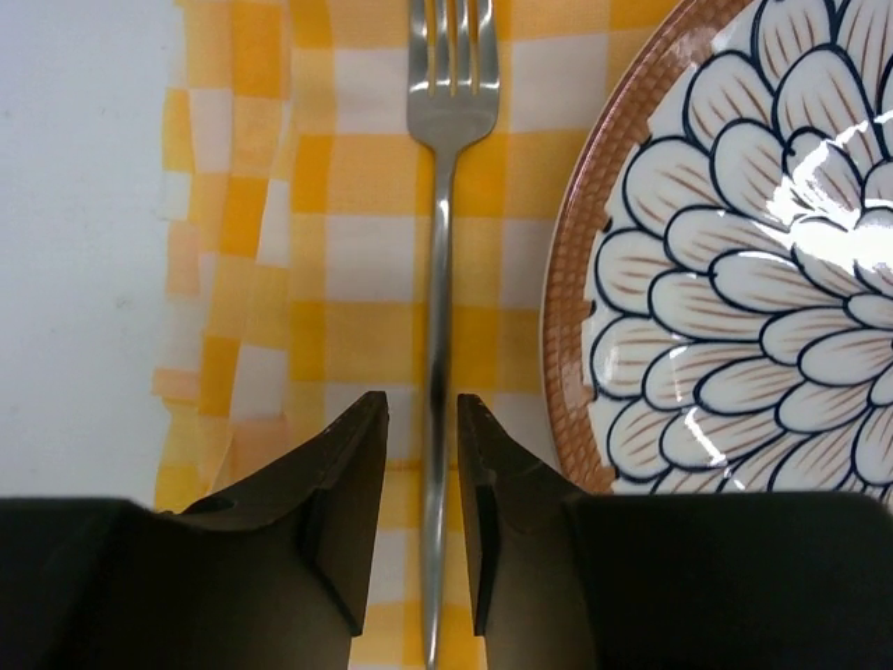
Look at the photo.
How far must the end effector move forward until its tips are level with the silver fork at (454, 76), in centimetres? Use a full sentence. The gripper's remaining advance to be level with the silver fork at (454, 76) is 7.0 centimetres.
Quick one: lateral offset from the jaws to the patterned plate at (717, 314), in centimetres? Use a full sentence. The lateral offset of the patterned plate at (717, 314) from the gripper fingertips is 7.8 centimetres to the right.
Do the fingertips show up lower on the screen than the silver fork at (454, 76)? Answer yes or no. Yes.
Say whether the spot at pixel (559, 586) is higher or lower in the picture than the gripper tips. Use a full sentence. In the picture, the spot at pixel (559, 586) appears lower than the gripper tips.
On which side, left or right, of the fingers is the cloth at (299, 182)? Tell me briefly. Measured against the claw, the cloth at (299, 182) lies left.
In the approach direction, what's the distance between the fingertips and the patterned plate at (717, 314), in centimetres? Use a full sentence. In the gripper's forward direction, the gap from the tips to the patterned plate at (717, 314) measures 1.6 centimetres.
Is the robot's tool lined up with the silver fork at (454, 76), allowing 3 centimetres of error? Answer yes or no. No.
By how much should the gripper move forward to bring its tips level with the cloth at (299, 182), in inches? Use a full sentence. The gripper's remaining advance to be level with the cloth at (299, 182) is 2.2 inches.
